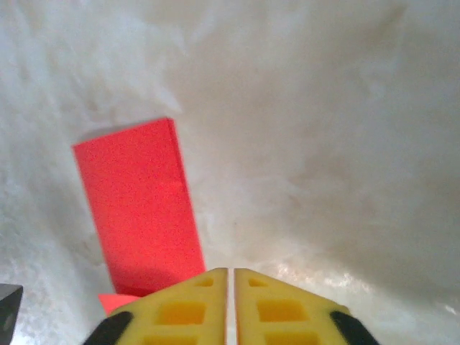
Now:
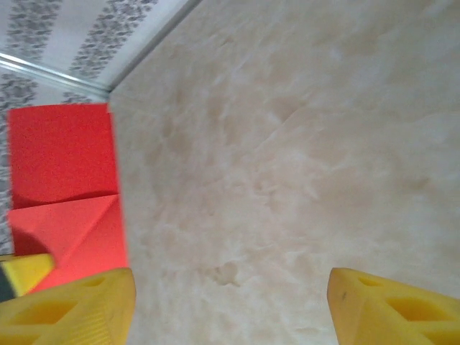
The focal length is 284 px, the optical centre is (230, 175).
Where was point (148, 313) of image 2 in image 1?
[40, 298]
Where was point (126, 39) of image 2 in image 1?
out of view
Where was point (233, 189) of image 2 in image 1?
[64, 117]
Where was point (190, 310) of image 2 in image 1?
[76, 297]
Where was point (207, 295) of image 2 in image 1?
[85, 278]
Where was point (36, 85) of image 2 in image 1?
out of view
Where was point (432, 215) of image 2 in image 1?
[415, 107]
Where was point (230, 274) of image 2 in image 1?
[100, 251]
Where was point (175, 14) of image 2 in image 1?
out of view
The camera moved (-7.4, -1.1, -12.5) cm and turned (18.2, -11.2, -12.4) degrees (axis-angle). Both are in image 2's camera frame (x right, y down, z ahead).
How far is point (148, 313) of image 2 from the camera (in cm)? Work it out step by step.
In image 1: (40, 298)
Lens distortion: small
Corrected for the turn = (40, 298) rotated by (-18.2, 11.2, 12.4) degrees = (55, 356)
Parallax in x = 55 - 148 = -93 px
Pixels from centre = 55 - 230 = -175 px
Depth = (focal length * move right - pixels from centre * move ahead) / parallax = (284 * (-7.4) - (-175) * (-12.5)) / (-93) = (-2101.6 - 2187.5) / (-93) = -4289.1 / (-93) = 46.1 cm
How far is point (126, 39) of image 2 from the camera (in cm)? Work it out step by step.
In image 1: out of view, so can't triangulate
Estimated depth ~ 62.2 cm
